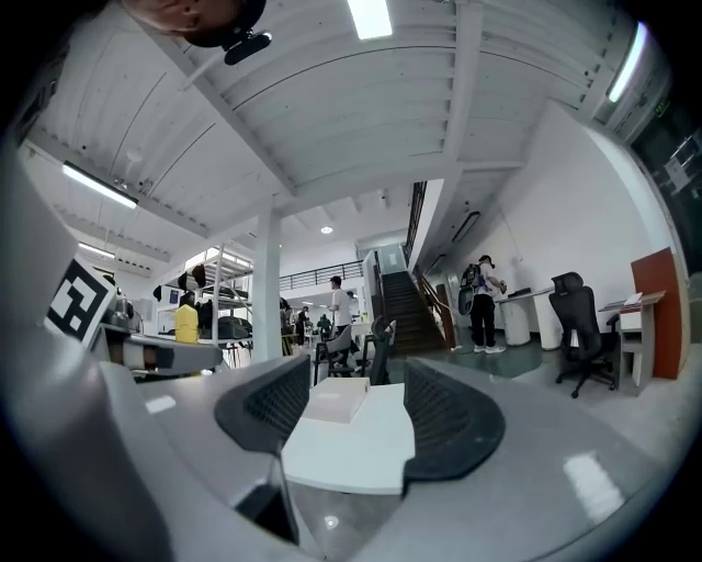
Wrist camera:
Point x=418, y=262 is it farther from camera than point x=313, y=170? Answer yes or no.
Yes.
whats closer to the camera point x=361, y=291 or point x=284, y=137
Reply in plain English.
From the camera's viewpoint, the closer of point x=361, y=291 and point x=284, y=137 is point x=284, y=137.
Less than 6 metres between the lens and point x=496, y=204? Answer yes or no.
Yes.
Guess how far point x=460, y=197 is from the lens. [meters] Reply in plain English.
By my estimate, point x=460, y=197 is 2.41 metres from the camera.
